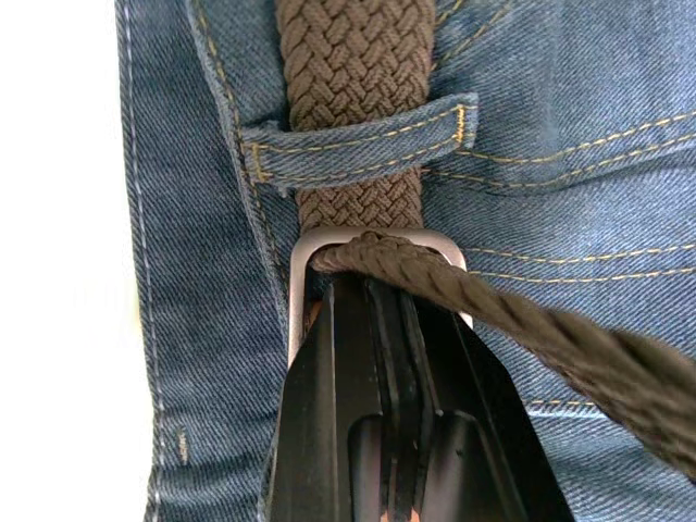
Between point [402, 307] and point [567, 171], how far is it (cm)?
5.9cm
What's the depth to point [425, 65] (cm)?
8.2cm
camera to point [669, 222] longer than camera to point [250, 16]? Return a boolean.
true
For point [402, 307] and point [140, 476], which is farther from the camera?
point [140, 476]
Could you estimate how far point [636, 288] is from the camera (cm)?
10.5cm
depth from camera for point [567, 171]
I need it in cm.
10.0cm
